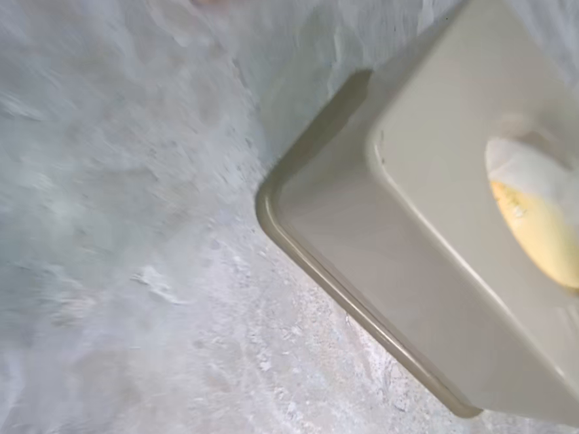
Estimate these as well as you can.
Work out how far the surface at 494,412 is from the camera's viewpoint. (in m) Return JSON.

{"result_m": 0.272}

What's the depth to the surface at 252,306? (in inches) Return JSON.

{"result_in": 9.0}

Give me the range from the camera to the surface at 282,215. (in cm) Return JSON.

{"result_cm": 22.9}

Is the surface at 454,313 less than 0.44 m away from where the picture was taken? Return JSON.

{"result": true}

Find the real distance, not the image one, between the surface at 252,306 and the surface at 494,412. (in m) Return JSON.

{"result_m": 0.177}

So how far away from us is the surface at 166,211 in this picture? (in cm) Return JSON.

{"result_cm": 22.3}

